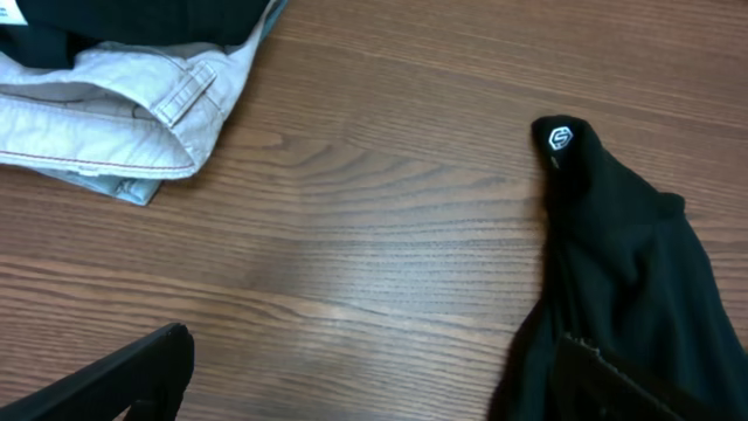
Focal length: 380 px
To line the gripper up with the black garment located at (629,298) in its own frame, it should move 17.4 cm to the right and 9.5 cm down.
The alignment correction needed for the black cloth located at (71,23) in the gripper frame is 15.5 cm to the left and 7.4 cm up.
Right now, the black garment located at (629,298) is 24.0 cm from the gripper tips.
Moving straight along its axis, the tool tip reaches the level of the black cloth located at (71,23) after 14.4 cm.
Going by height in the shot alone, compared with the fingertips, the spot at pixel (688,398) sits lower.
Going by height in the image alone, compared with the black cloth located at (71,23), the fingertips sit lower.
